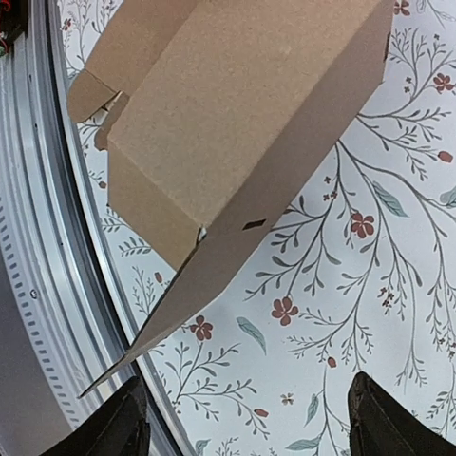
relative position of the box @ (242, 104) wrt fingertips in gripper coords

Left 0.001 metres / up 0.081 metres / forward 0.042 metres.

